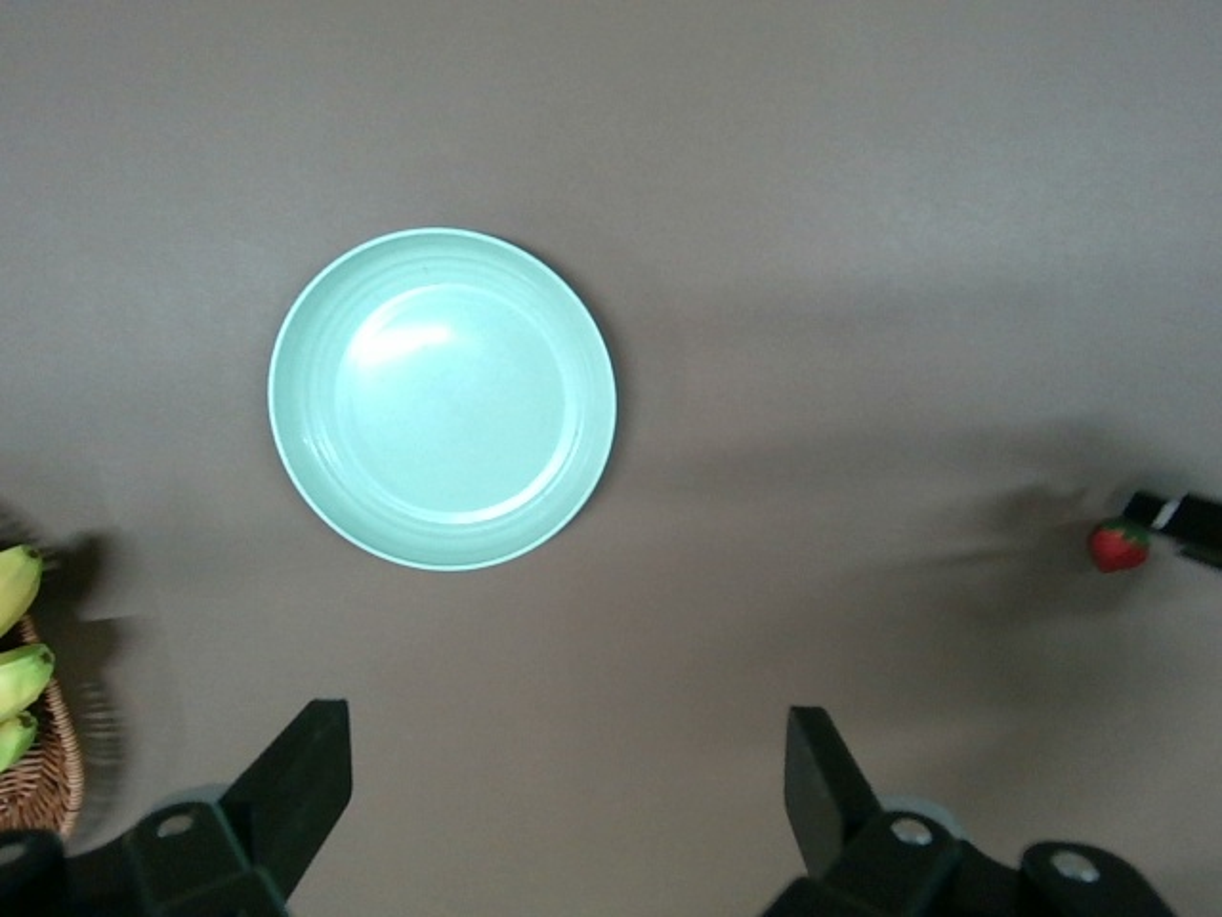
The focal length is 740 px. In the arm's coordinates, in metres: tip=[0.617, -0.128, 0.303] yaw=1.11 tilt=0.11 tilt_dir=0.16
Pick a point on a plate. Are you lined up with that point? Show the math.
Plate: pixel (443, 383)
Spot straight below the gripper: (569, 484)
Gap right in the image ≈ -0.074 m
Gap up in the image ≈ 0.063 m
Image right, in the arm's axes = (cos(yaw), sin(yaw)) = (cos(1.11), sin(1.11)) = (0.445, 0.896)
Image up, in the arm's axes = (-sin(yaw), cos(yaw)) = (-0.896, 0.445)
Move = gap right · image right + gap up · image up = -0.074 · (0.445, 0.896) + 0.063 · (-0.896, 0.445) = (-0.089, -0.038) m
New position = tip + move = (0.617, -0.128) + (-0.089, -0.038) = (0.528, -0.166) m
Distance to move = √((-0.089)² + (-0.038)²) = 0.097 m
Lined up (within 0.02 m)? 0.097 ≥ 0.02, so no
